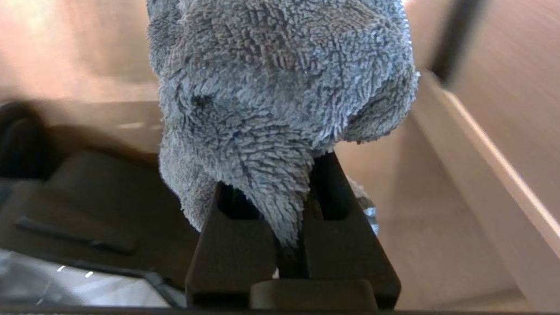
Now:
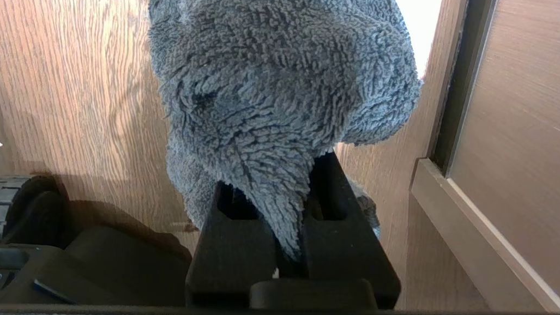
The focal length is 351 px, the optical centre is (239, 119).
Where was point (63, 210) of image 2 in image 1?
[42, 136]
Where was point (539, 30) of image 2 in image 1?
out of view
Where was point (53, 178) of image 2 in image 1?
[26, 104]
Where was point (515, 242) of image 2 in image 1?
[515, 160]
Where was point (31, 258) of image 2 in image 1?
[14, 192]
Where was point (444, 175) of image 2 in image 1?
[444, 87]
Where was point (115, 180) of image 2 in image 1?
[96, 102]
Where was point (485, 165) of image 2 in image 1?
[493, 80]
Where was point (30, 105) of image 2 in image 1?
out of view
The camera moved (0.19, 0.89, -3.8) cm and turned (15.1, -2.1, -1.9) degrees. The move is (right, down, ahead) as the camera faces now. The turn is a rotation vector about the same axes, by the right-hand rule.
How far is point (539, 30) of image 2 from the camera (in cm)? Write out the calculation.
Same point in image 1: out of view, so can't triangulate
Depth by eye ≈ 30.2 cm
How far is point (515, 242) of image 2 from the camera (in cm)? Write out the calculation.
Same point in image 1: (515, 160)
Lens distortion: too large to triangulate
Depth by eye ≈ 32.4 cm
